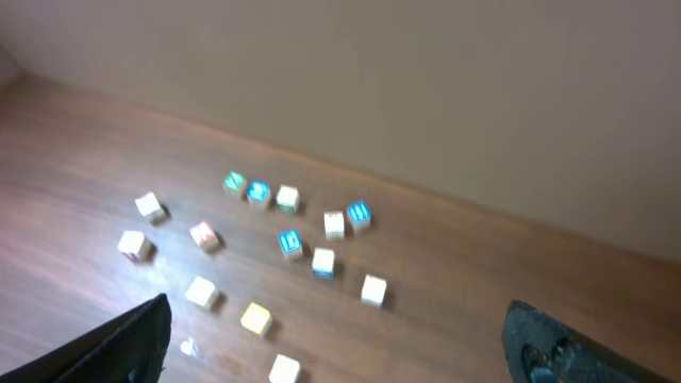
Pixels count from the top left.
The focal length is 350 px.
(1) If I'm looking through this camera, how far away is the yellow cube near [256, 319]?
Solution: Approximately 47.3 cm.
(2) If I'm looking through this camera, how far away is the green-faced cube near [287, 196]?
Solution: Approximately 59.2 cm.
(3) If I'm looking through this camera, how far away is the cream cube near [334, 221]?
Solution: Approximately 56.5 cm.
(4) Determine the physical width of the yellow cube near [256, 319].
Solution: My estimate is 4.0 cm.
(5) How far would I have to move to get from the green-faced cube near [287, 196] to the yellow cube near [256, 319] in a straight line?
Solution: The distance is about 20.7 cm.
